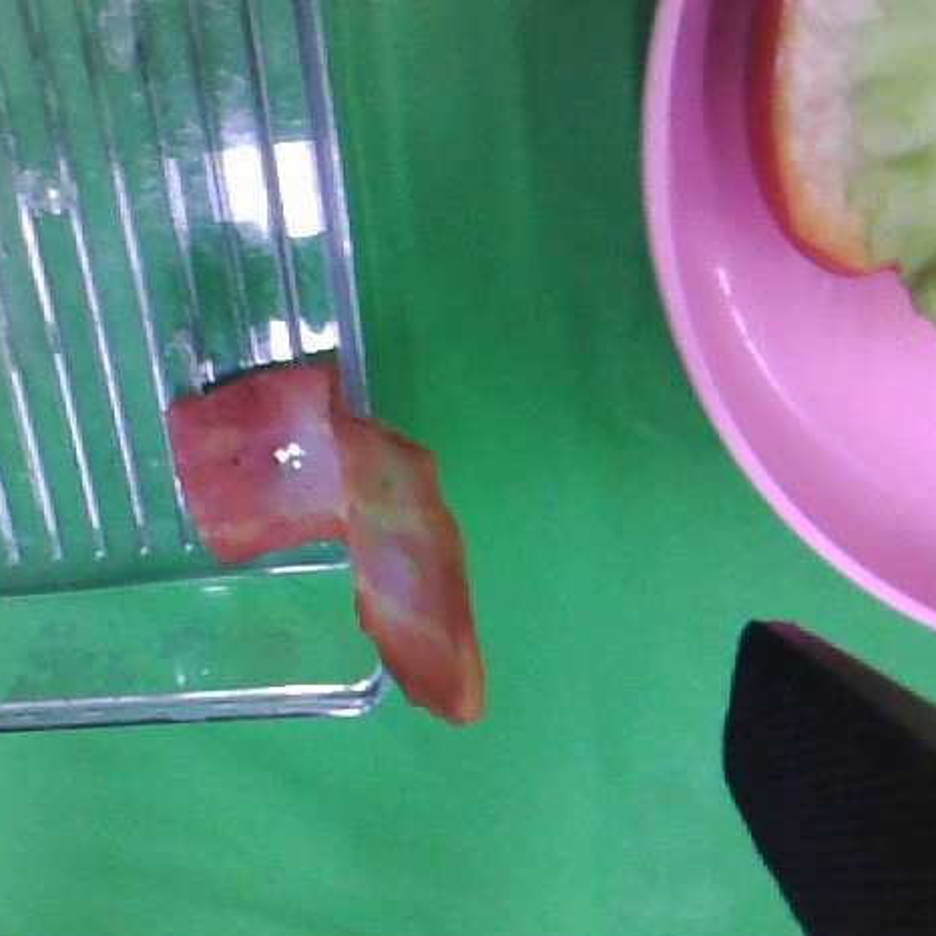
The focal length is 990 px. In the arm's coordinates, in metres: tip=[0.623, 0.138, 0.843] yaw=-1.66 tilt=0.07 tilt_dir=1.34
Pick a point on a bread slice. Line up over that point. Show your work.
Bread slice: pixel (800, 55)
Where the gripper would land: (344, 546)
Gap right in the picture ≈ 0.075 m
Gap up in the picture ≈ 0.076 m
Picture right, in the arm's axes = (cos(yaw), sin(yaw)) = (cos(-1.66), sin(-1.66)) = (-0.089, -0.996)
Picture up, in the arm's axes = (-sin(yaw), cos(yaw)) = (0.996, -0.089)
Move = gap right × picture right + gap up × picture up = 0.075 × (-0.089, -0.996) + 0.076 × (0.996, -0.089) = (0.069, -0.081) m
Target = tip + move = (0.623, 0.138) + (0.069, -0.081) = (0.692, 0.057) m
Length of the move = √(0.069² + (-0.081)²) = 0.106 m
Lined up to begin with (within 0.02 m)? 0.106 ≥ 0.02, so no
